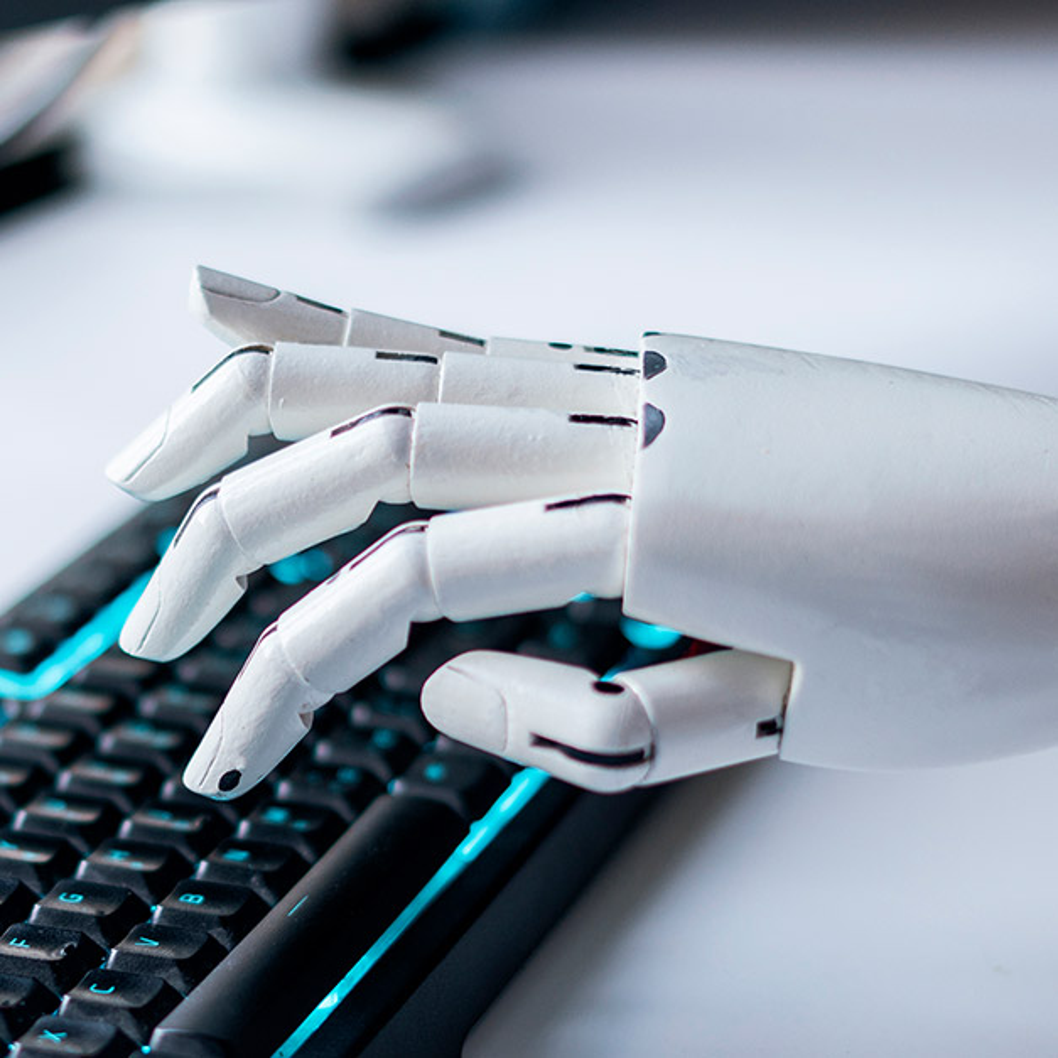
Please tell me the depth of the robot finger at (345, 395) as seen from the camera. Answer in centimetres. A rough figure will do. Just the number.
31
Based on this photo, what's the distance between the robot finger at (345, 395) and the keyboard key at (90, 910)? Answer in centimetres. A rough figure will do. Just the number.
9
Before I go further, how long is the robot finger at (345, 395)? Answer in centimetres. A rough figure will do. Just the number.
8
